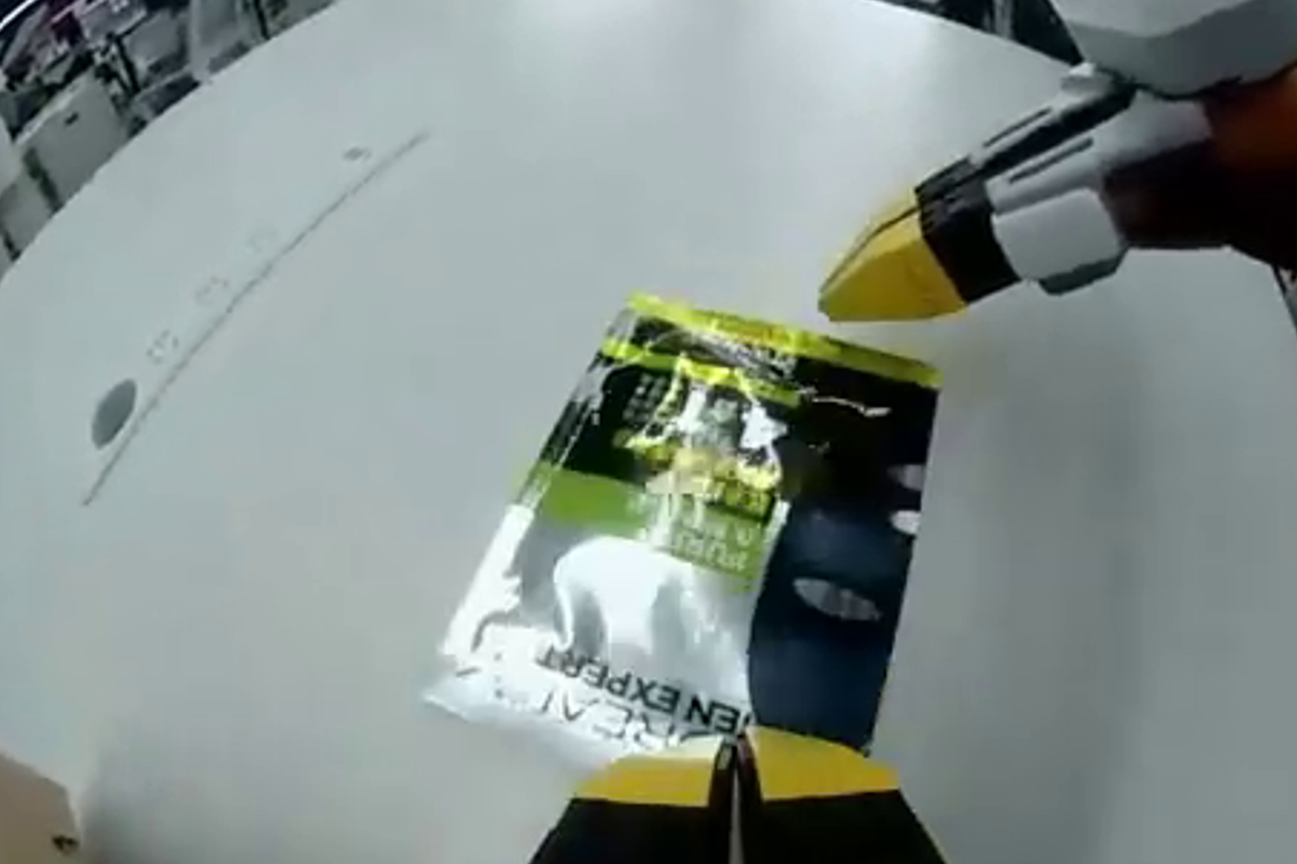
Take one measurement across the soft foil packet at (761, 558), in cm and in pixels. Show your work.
Physical span ≈ 12.0 cm
Edge pixels: (516, 498), (903, 594)
Span in pixels = √((903 - 516)² + (594 - 498)²) = 399 px
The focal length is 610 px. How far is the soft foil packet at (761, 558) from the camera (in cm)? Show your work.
Distance from the camera = focal length × physical span / span in pixels = 610 × 12.0 / 399 = 18.3 cm
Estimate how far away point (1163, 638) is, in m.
0.16
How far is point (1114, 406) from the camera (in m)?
0.21
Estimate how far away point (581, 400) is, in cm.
20.0
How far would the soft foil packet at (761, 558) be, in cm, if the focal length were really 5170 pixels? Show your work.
Distance from the camera = focal length × physical span / span in pixels = 5170 × 12.0 / 399 = 155.5 cm
